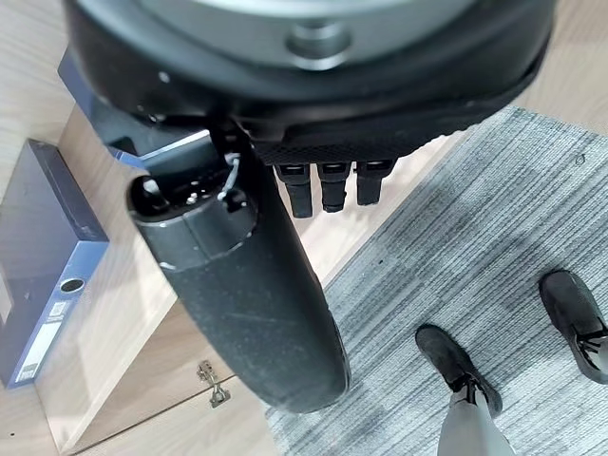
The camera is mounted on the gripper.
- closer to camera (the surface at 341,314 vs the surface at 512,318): surface at 512,318
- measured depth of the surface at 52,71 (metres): 0.37
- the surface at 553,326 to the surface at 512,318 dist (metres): 0.07
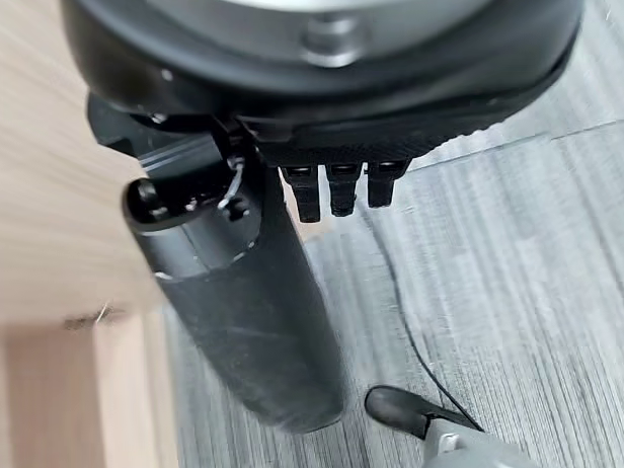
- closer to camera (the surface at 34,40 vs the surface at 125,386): surface at 34,40
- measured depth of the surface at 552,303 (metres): 0.53
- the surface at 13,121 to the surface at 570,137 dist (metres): 0.76
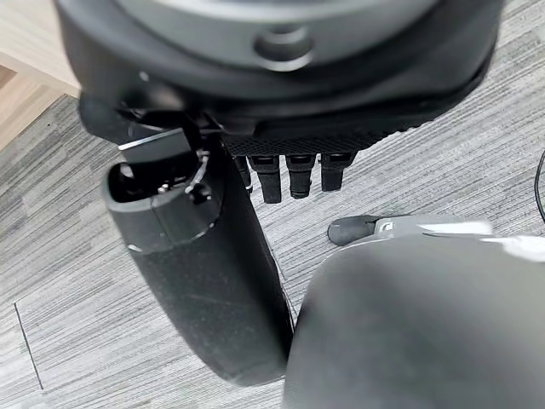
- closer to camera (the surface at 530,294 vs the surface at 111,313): surface at 530,294
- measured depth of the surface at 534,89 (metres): 0.51
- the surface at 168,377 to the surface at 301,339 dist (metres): 0.86
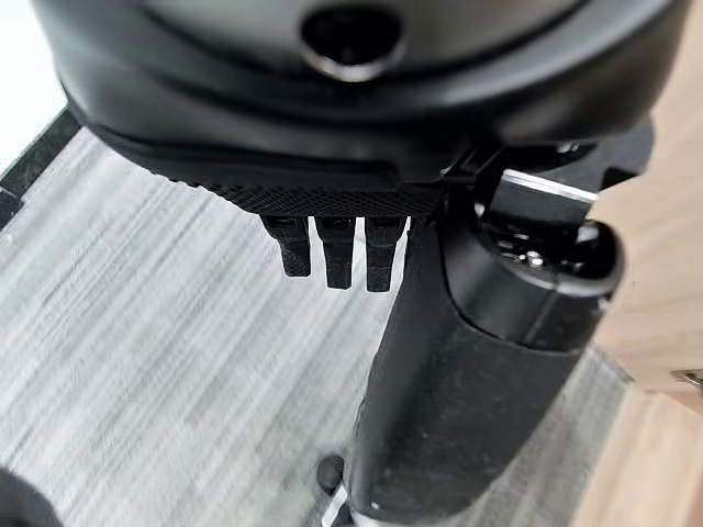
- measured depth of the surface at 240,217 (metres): 0.64
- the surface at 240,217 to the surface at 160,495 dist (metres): 0.48
